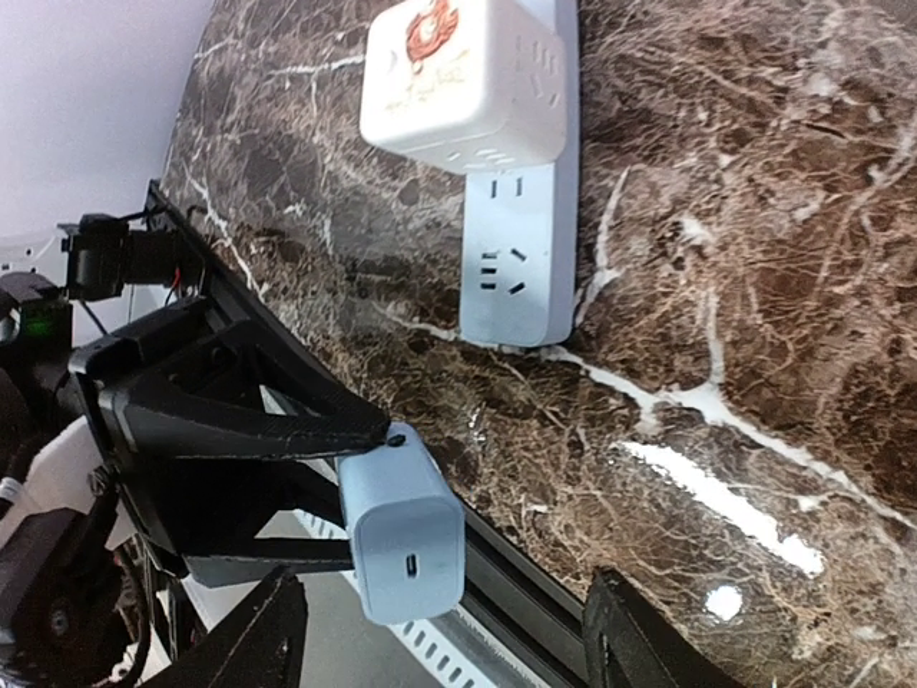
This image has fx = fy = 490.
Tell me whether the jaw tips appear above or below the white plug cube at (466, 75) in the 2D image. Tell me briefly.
In the 2D image, the jaw tips are below the white plug cube at (466, 75).
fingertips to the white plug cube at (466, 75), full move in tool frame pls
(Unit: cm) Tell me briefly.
You'd move 0.5 cm right, 10.3 cm up and 9.1 cm forward.
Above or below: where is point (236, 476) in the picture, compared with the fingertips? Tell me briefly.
In the picture, point (236, 476) is above the fingertips.
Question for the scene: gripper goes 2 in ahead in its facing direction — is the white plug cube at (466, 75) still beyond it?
Yes.
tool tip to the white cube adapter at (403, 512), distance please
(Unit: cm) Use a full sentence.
The straight-line distance between the gripper tips and the white cube adapter at (403, 512) is 2.2 cm.
